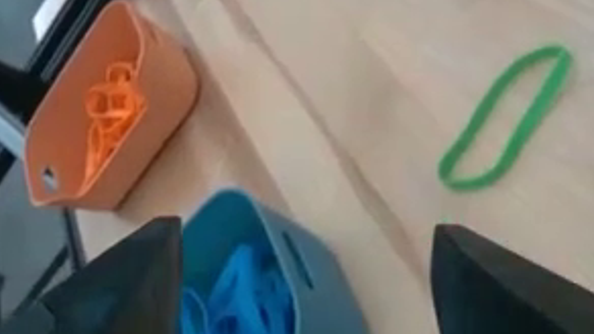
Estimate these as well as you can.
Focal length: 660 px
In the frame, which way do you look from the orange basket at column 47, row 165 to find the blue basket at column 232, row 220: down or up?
down
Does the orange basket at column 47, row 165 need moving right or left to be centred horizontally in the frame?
right
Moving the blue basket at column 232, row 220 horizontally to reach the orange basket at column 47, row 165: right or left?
left
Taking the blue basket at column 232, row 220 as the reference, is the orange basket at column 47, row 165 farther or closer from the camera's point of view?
farther
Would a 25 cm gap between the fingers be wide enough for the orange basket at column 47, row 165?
yes
